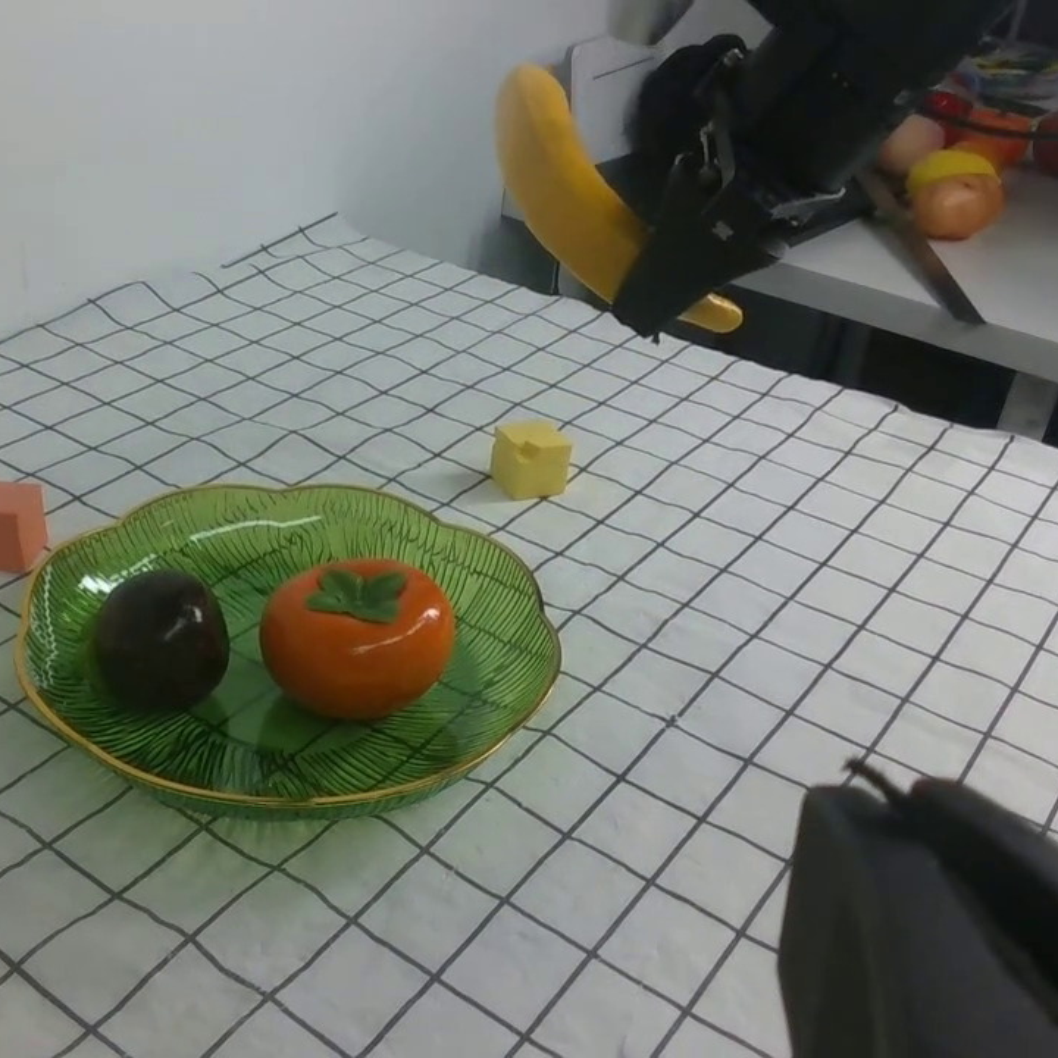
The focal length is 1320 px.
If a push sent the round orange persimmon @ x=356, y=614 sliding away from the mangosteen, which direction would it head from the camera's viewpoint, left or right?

right

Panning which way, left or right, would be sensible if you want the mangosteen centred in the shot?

left

